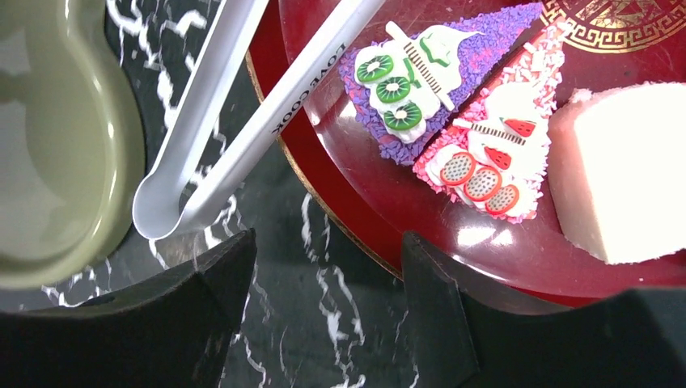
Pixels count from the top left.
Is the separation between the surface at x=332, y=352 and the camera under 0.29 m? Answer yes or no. yes
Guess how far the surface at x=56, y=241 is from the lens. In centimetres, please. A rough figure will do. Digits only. 20
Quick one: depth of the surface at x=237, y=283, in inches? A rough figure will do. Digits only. 5
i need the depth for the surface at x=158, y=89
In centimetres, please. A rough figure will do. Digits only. 18
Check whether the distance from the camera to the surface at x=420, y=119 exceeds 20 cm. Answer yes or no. no
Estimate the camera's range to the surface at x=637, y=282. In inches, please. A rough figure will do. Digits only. 6
